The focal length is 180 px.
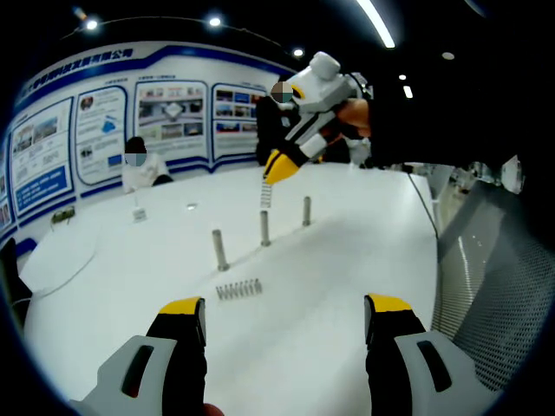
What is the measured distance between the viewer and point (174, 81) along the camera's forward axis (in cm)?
148.0

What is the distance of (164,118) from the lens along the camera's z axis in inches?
62.09

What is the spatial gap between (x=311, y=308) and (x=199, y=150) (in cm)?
232.2

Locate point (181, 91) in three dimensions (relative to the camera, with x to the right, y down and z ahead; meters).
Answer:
(-1.186, -1.440, 1.596)

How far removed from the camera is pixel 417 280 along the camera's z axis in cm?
19.1

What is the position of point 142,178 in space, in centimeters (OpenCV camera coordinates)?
(-127.9, -31.1, 132.3)

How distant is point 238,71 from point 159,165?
175.9cm

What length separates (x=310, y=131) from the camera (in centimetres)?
22.1

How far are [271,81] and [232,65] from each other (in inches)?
29.71

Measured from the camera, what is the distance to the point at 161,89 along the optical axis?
4.627 feet

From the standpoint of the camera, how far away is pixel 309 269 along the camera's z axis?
0.240 metres

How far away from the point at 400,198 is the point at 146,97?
2401mm

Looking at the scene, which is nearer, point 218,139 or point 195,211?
point 195,211

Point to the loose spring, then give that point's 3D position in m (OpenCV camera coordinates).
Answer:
(238, 289), at (-0.051, 0.092, 0.204)

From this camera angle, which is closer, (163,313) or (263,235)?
(163,313)

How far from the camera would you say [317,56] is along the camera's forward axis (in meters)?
0.166

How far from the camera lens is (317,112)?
22.9 cm

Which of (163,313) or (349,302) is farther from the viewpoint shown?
(349,302)
